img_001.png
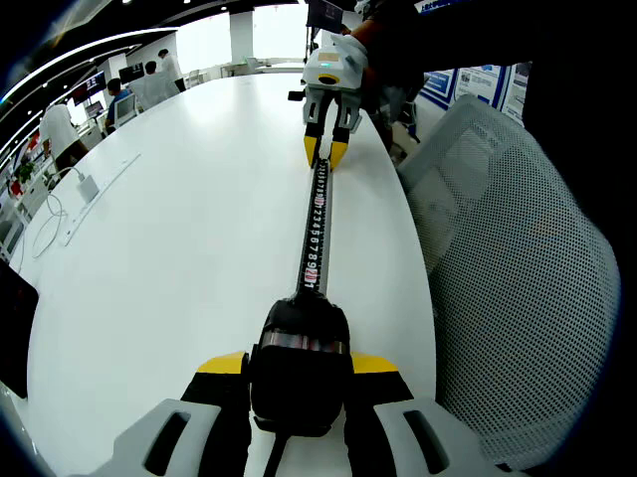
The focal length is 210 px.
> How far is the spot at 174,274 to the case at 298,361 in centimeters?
about 17.6 cm
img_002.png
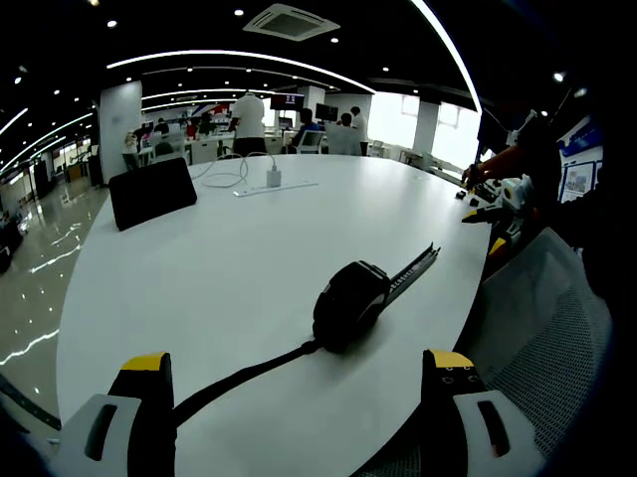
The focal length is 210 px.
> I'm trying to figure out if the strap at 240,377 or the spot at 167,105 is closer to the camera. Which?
the strap at 240,377
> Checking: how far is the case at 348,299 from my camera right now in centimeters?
about 18.1 cm
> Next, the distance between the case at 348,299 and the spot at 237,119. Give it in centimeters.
about 340.1 cm
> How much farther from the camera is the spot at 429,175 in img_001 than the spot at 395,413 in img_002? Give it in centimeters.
13.5 cm
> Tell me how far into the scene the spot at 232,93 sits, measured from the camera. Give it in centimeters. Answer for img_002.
about 503.9 cm
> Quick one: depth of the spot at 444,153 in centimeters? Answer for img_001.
about 25.7 cm
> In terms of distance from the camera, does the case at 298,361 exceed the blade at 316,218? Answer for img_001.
no
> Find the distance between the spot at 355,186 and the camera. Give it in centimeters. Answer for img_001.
about 28.8 cm
